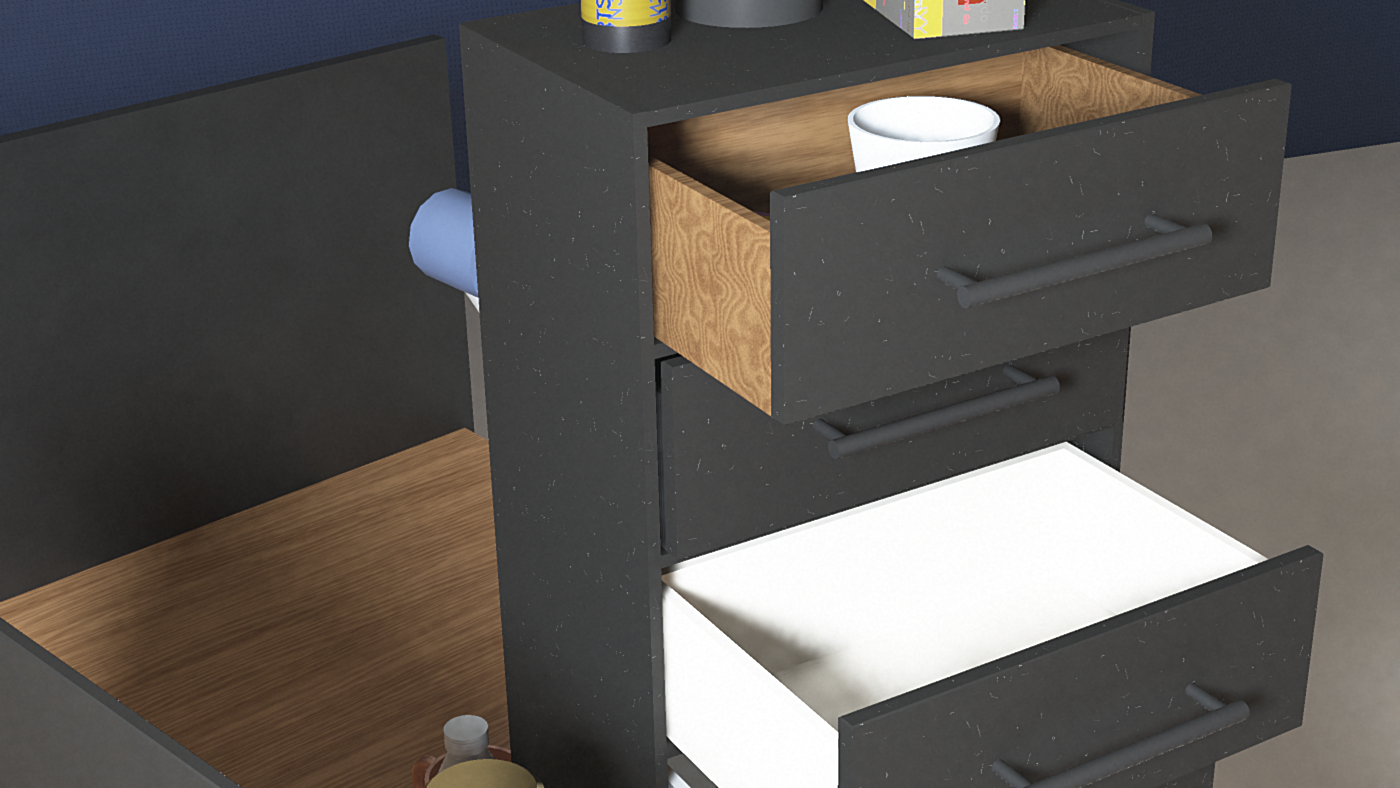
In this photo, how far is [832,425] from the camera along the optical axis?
3.823 feet

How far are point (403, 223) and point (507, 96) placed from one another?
91.9 centimetres

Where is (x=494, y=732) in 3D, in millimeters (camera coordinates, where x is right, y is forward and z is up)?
(-168, 1687, -277)

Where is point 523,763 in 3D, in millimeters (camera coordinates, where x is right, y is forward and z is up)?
(-120, 1401, -252)

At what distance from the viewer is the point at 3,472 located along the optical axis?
1852 mm

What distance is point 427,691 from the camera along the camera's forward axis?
5.721 feet

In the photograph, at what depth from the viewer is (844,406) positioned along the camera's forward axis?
101.7 centimetres

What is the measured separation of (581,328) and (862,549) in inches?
9.61

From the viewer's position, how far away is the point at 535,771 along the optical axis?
1.384 meters

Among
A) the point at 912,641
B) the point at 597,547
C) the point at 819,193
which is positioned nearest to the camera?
the point at 819,193

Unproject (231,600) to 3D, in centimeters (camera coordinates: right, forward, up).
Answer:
(-42.9, 188.6, -18.9)

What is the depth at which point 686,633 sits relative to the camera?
115.9 cm

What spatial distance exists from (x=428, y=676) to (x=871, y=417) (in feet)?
2.333

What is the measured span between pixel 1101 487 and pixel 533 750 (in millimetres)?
414

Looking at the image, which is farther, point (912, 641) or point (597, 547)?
point (912, 641)

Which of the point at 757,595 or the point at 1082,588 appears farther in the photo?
the point at 1082,588

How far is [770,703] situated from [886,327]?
0.714ft

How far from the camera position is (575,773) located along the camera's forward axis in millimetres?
1321

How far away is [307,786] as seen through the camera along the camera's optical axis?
1625mm

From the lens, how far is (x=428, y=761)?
5.018 ft

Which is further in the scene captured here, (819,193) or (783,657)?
(783,657)

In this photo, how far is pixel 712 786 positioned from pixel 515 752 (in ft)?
0.465

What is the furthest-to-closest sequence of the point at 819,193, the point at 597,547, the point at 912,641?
the point at 912,641 → the point at 597,547 → the point at 819,193
